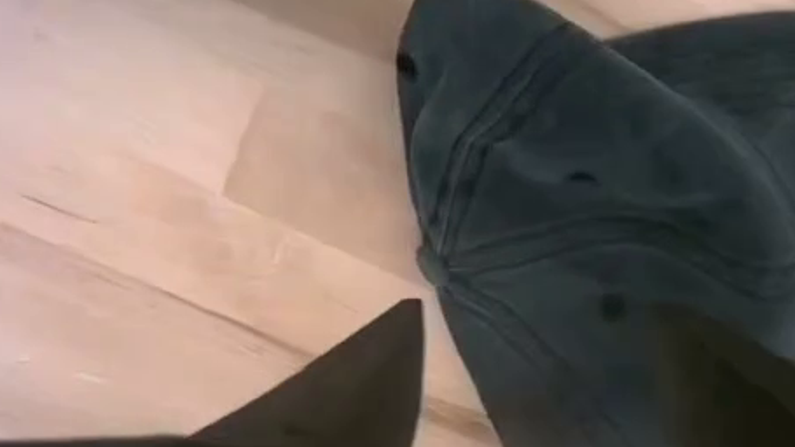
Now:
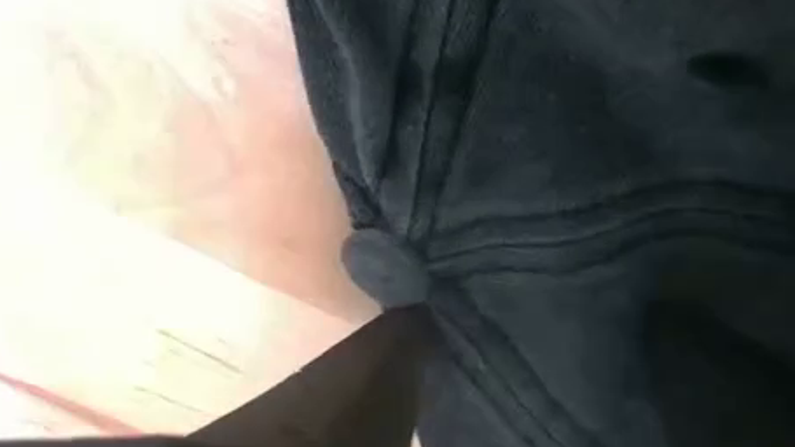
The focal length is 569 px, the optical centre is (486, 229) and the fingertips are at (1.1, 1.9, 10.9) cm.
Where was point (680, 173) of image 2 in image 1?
[572, 217]
